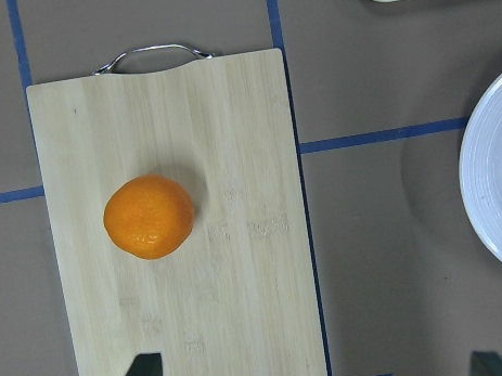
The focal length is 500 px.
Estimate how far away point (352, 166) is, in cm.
48.3
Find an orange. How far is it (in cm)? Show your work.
Position in the image: (151, 212)
Opposite edges: (119, 246), (180, 185)
Span in the image = sqrt((180 - 119)^2 + (246 - 185)^2) = 86 px
Physical span: about 7.3 cm
Distance = focal length * physical span / span in the image = 500 * 7.3 / 86 = 42.4 cm
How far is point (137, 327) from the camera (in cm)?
49.3
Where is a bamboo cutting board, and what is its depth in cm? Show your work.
Position in the image: (228, 308)
Opposite edges: (57, 256), (303, 219)
Span in the image = sqrt((303 - 57)^2 + (256 - 219)^2) = 249 px
Physical span: about 24.1 cm
Distance = focal length * physical span / span in the image = 500 * 24.1 / 249 = 48.4 cm
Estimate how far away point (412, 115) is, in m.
0.477
